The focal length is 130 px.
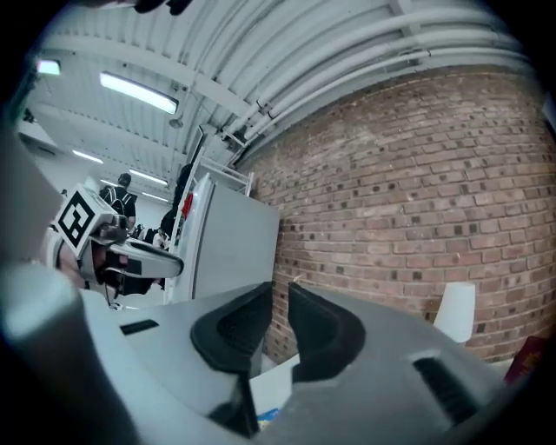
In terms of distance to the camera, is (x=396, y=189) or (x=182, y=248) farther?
(x=182, y=248)

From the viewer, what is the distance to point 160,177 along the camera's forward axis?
3.157m

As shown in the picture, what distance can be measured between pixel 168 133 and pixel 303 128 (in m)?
2.557

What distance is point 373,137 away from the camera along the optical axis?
0.633 meters

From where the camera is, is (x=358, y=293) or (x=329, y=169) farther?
(x=329, y=169)

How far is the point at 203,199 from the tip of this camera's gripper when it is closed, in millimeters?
604

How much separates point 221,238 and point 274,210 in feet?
1.343

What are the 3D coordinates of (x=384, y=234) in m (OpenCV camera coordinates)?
(0.489, 0.073, 0.518)

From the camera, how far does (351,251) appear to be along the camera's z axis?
2.002 feet

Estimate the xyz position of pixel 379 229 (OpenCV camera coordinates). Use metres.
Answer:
(0.475, 0.049, 0.540)

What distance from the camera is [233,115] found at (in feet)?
5.118

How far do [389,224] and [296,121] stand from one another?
1385 millimetres

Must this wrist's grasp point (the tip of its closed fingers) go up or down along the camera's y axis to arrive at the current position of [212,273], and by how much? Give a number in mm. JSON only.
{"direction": "down", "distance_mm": 214}

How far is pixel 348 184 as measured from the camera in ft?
2.314

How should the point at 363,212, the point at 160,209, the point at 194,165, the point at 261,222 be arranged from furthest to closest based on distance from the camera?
the point at 160,209, the point at 194,165, the point at 261,222, the point at 363,212

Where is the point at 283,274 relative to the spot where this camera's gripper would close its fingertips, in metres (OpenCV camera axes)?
(0.034, 0.335, 0.770)

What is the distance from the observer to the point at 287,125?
4.468 ft

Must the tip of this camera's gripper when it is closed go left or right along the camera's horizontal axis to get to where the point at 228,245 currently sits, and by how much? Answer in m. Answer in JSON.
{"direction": "left", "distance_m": 0.259}

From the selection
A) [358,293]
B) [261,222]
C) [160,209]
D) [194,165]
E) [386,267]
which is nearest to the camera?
[386,267]

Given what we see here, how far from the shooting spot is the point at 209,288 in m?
0.552

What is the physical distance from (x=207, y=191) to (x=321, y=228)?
66.0 centimetres

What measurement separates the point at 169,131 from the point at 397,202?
3.300 meters

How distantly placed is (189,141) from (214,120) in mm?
856

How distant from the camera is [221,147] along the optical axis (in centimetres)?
178.5

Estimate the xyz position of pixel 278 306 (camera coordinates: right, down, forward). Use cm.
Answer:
(-1.0, 61.7, 82.5)

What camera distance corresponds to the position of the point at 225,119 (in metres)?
1.628

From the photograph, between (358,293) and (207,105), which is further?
(207,105)
